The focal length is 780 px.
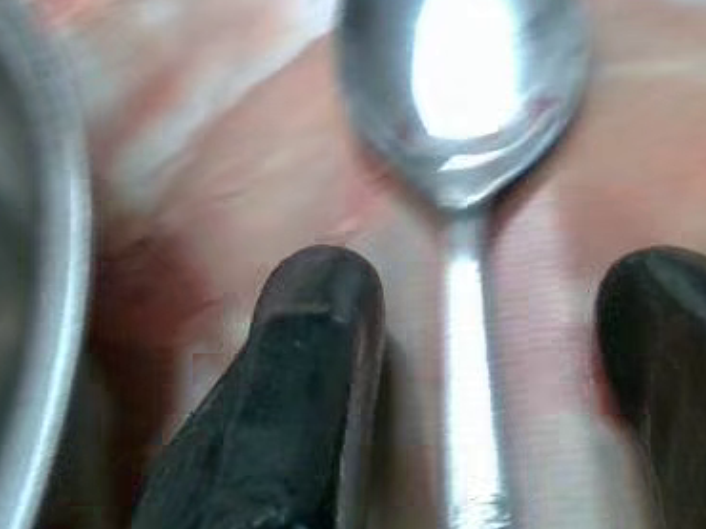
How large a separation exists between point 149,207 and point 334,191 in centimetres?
3.4

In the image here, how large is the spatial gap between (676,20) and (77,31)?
125mm

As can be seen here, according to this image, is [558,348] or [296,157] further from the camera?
[296,157]

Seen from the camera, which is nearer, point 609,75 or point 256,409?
point 256,409

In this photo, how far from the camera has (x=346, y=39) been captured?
0.134m

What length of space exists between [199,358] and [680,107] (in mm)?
85

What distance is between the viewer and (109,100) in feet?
0.513

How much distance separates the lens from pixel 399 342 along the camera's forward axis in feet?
0.359

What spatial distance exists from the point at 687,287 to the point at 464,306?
0.035 m

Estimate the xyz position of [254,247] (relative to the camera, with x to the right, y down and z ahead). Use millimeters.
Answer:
(-15, -2, 122)

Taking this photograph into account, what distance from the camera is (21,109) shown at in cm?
10.9

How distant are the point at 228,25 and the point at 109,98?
1.12 inches

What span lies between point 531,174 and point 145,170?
68 millimetres

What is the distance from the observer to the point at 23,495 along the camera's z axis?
0.263ft

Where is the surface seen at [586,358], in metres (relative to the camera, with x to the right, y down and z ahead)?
(0.032, 0.013, 0.102)

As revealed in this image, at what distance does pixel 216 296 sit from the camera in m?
0.118

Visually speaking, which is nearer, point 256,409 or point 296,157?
point 256,409

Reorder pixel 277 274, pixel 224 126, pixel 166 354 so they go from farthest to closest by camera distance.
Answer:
pixel 224 126, pixel 166 354, pixel 277 274

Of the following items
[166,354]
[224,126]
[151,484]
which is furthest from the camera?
[224,126]

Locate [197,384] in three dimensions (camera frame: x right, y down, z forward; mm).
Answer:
(-22, 17, 109)

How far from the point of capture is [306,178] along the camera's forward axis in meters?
0.127

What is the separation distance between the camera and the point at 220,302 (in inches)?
4.61

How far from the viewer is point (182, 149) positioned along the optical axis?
5.55 inches
